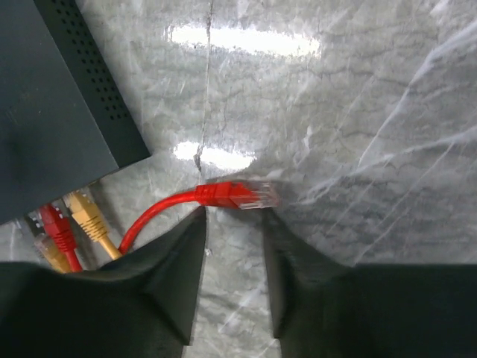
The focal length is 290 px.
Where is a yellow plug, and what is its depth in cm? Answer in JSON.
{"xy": [85, 212], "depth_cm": 17.5}
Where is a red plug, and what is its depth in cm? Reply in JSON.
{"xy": [57, 225], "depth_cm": 18.7}
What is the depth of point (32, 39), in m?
0.136
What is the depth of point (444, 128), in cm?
11.3
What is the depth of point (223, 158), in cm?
14.9
